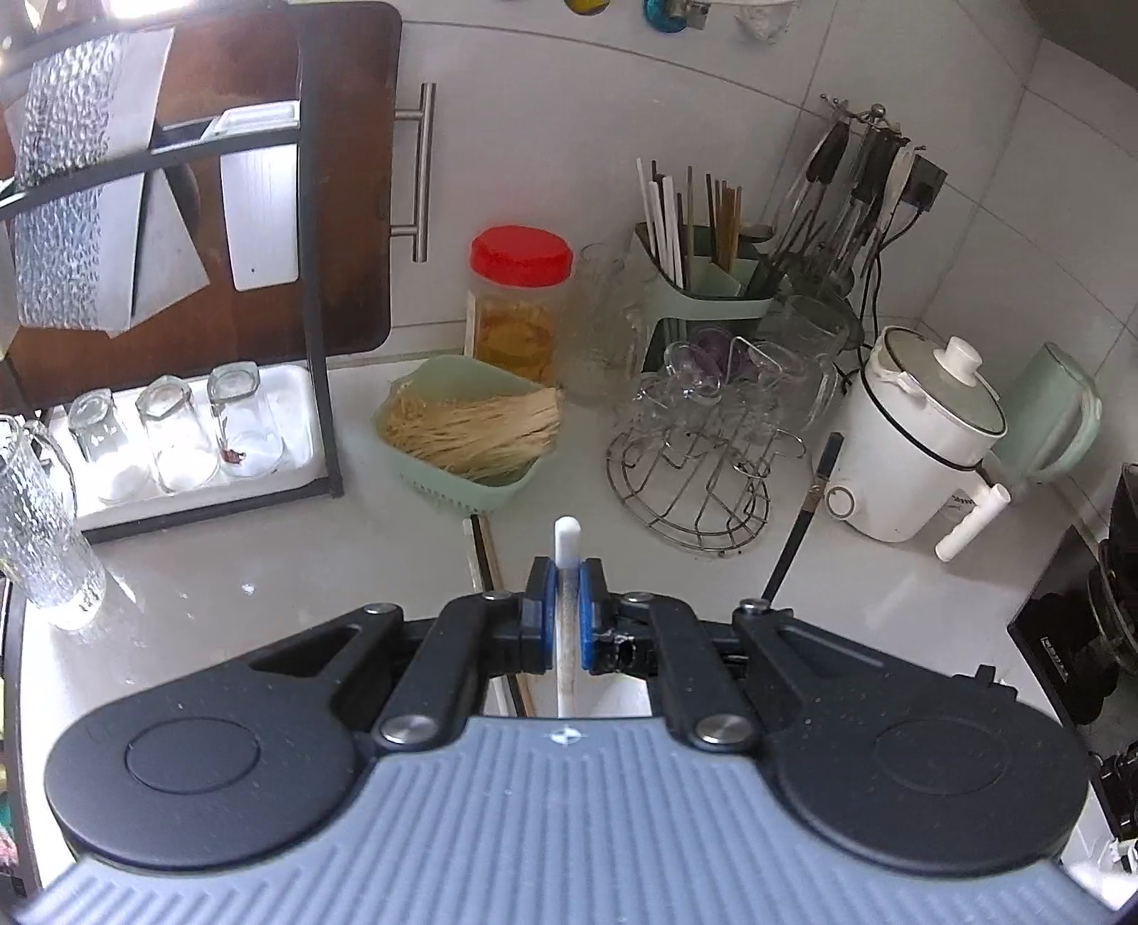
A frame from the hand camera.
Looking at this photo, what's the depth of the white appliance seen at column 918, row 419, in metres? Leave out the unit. 0.426
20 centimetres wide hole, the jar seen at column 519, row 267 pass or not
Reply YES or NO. YES
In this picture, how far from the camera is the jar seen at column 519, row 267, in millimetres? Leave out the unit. 437
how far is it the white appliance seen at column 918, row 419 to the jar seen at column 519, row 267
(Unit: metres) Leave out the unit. 0.394
